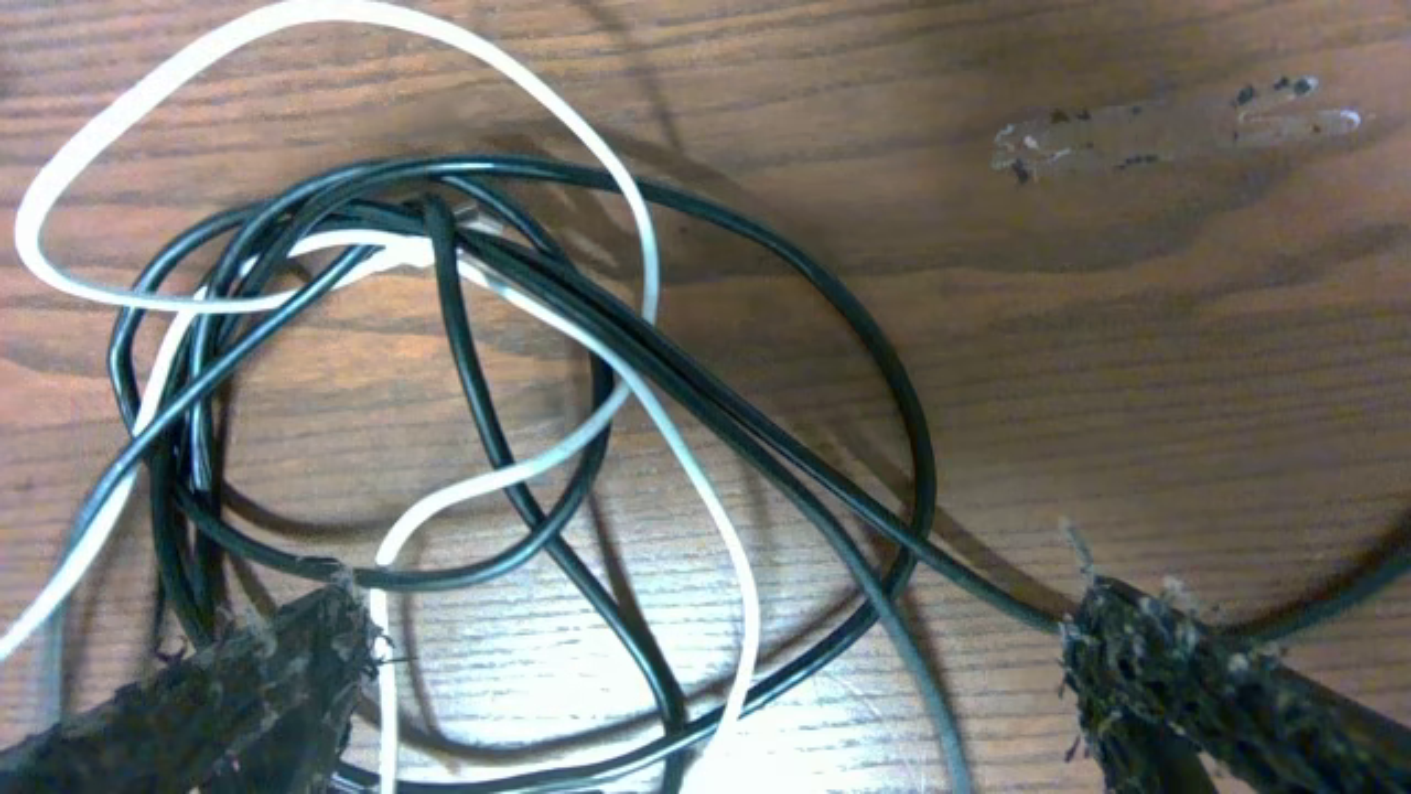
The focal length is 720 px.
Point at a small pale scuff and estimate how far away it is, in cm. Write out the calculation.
Position in the image: (1118, 135)
Endpoints: (995, 153), (1303, 110)
Apparent span = sqrt((1303 - 995)^2 + (153 - 110)^2) = 311 px
Real span ≈ 7.1 cm
Depth = focal length * real span / apparent span = 720 * 7.1 / 311 = 16.4 cm
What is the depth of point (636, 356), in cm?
15.6
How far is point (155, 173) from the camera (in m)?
0.194
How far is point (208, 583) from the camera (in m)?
0.183
